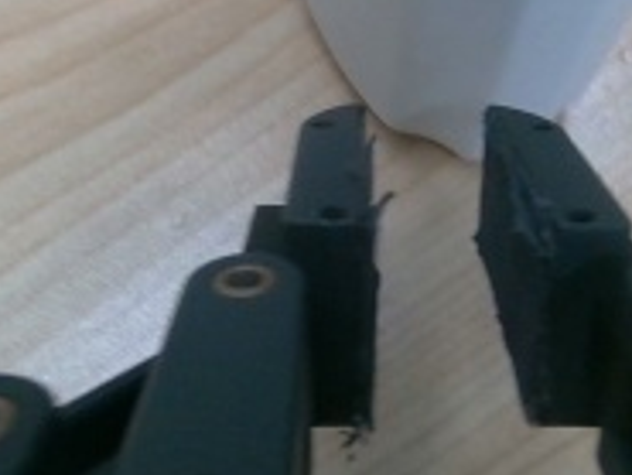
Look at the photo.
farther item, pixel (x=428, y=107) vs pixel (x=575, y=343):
Pixel (x=428, y=107).
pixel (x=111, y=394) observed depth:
0.074 metres.
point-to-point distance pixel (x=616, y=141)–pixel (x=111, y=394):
0.108 metres.
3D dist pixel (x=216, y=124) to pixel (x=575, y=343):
0.081 metres.
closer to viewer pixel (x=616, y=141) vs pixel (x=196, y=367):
Pixel (x=196, y=367).
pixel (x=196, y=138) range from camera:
0.138 metres.
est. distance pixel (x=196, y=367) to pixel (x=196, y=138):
0.078 metres.
